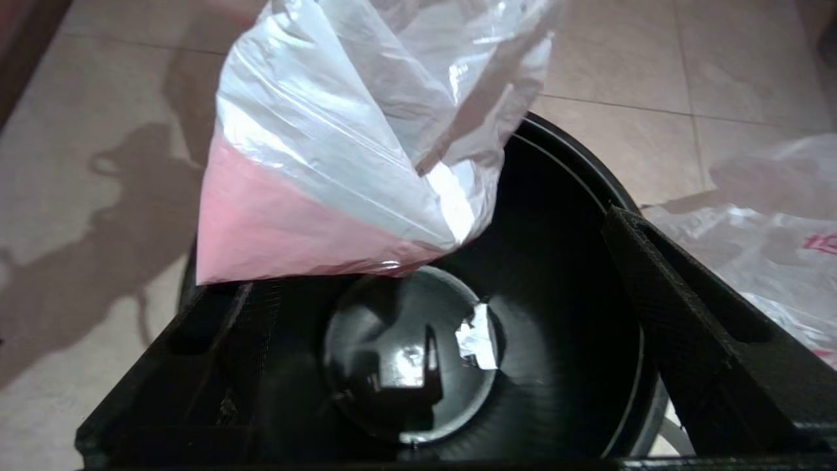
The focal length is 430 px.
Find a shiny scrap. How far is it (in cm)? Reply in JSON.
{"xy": [477, 337], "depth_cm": 46.1}
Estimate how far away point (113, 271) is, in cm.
48.5
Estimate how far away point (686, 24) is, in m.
0.639
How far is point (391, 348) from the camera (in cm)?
45.0
